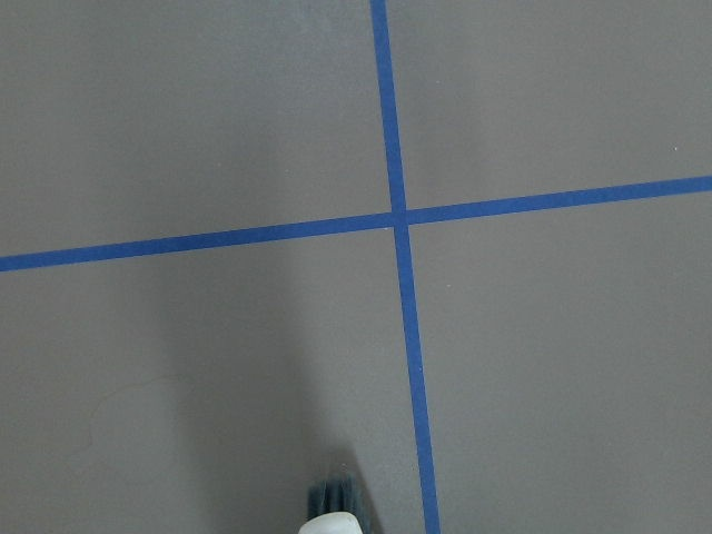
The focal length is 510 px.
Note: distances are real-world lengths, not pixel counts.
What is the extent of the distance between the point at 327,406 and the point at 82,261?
0.632 feet

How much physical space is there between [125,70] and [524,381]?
13.30 inches

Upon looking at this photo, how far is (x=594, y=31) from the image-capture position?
0.334 m

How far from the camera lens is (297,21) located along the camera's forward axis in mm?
336

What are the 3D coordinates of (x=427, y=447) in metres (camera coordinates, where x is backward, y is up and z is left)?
(-0.351, -0.125, -0.048)

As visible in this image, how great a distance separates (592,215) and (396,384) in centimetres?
17.2

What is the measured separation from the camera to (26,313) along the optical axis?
1.150ft

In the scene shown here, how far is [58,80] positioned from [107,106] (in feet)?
0.121

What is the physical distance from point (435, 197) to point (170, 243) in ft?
0.591

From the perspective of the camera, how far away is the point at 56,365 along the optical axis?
1.156 ft

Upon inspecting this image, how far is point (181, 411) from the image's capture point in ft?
1.158

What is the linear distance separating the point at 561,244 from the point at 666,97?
4.62 inches

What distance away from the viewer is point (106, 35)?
1.112 ft

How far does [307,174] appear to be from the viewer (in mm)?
342

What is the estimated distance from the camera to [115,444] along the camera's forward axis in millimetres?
355

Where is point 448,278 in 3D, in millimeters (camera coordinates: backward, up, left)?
(-345, -9, -61)

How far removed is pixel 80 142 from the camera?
34.3 centimetres

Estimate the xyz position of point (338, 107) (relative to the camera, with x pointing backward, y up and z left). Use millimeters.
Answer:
(-339, 104, 12)
